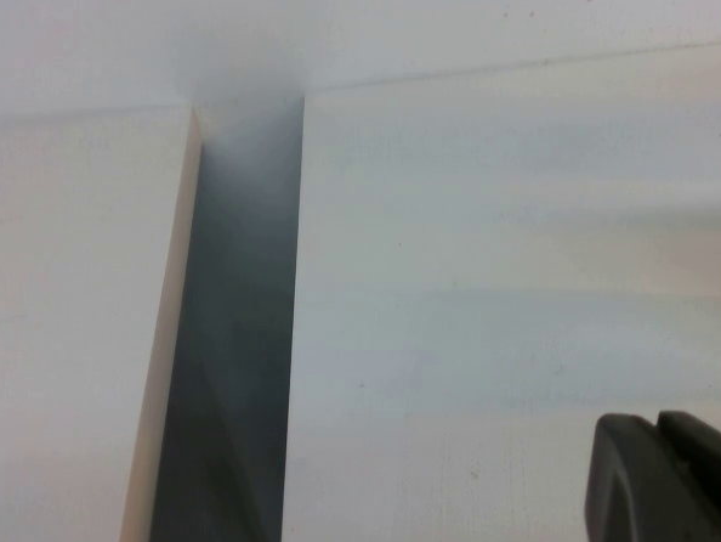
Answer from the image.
How far off is the tabletop located at (522, 286) from whoever took this picture? Report lengths in cm. Return JSON.
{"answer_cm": 38.8}
Of the spot at (44, 489) and the spot at (74, 44), which lies nearer to the camera? Return JSON.
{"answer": "spot at (44, 489)"}
depth of the spot at (643, 255)
Report lengths in cm. Return JSON.
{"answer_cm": 39.7}
Could you estimate how far the spot at (101, 517) is from the camera? Report lengths in cm. Return JSON.
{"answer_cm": 30.8}
What is the distance between the spot at (44, 489) and the spot at (643, 255), measured point to point? Report lengths in cm. Return JSON.
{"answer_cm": 31.8}
